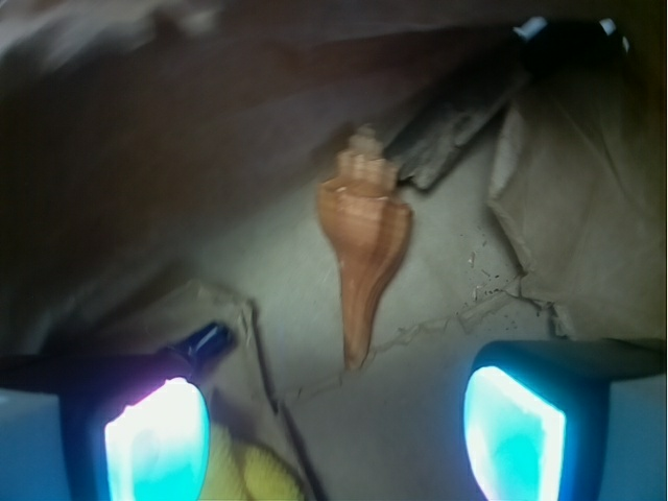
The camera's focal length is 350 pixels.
Tell me if the shell at column 364, row 235 is farther away than the surface at column 142, row 324.
=> no
how far away is the surface at column 254, row 102 from the camera in this shot
(Unit: inches)
=> 4.3 inches
What is the distance between the camera and the yellow cloth at column 245, row 475 (inches)?
=> 4.3 inches
Distance of the surface at column 263, row 151 from the lens (inches)?
=> 4.8 inches
please estimate depth for the surface at column 508, row 212
(Unit: inches)
=> 4.4 inches
Find the difference in distance from the camera, the surface at column 277, row 247 versus the surface at column 376, row 198. (Unit: inches)
=> 0.9 inches
